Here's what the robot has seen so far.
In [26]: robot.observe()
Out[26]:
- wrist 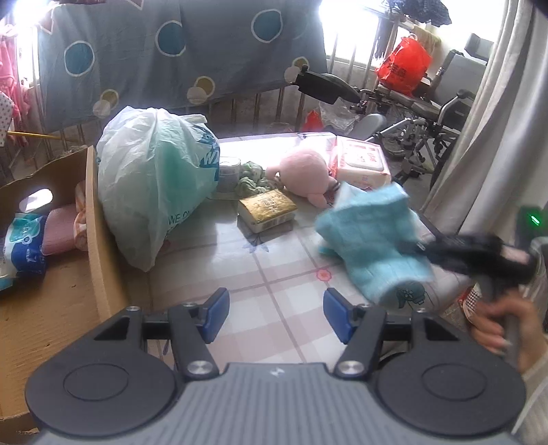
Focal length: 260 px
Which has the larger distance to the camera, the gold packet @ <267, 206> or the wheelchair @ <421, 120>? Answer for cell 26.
The wheelchair
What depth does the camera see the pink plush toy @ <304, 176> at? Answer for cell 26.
41.6 cm
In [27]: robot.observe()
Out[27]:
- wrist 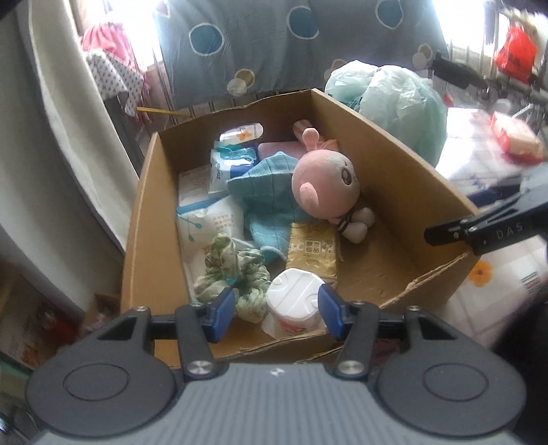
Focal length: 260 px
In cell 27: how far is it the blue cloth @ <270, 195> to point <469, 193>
32.4 cm
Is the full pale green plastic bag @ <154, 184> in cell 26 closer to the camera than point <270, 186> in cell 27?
Yes
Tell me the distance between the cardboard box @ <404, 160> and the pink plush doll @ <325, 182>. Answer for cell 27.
9.2 cm
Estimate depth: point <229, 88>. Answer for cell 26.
134.0 cm
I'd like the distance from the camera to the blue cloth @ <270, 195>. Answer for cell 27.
34.8 cm
